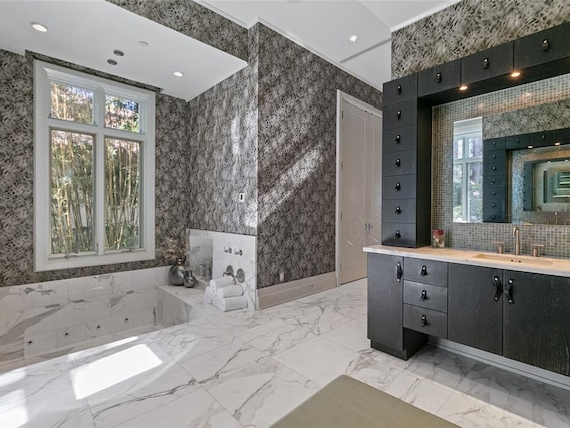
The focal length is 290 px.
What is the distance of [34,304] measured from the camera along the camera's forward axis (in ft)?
11.9

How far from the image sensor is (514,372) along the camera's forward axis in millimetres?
2227

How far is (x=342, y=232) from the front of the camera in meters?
4.64

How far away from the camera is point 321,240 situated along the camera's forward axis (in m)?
4.33

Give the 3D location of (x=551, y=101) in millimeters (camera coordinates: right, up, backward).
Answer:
(2038, 856, -2166)

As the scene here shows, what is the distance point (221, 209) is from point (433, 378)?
3.23 meters

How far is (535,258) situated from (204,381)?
2.63m

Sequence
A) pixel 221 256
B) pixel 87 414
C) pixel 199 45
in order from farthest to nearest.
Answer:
pixel 221 256 → pixel 199 45 → pixel 87 414

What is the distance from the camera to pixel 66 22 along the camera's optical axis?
2940 millimetres

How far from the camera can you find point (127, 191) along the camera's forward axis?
4519 millimetres

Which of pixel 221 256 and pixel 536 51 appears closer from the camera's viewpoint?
pixel 536 51

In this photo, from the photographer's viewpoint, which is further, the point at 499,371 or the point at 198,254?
the point at 198,254

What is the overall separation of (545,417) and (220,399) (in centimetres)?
203

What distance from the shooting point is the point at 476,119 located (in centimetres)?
254

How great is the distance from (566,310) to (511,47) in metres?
1.85

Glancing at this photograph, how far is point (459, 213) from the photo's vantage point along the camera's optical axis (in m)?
2.63

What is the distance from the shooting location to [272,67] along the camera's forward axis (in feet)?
12.1

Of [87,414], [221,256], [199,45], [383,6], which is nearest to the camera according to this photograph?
[87,414]

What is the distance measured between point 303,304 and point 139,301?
8.36 ft

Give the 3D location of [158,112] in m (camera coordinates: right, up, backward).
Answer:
(-2.05, 1.65, -4.74)

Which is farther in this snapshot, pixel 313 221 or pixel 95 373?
pixel 313 221

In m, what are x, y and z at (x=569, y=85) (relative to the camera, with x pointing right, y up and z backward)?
(2.10, 0.94, -2.09)

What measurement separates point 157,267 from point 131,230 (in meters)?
0.70
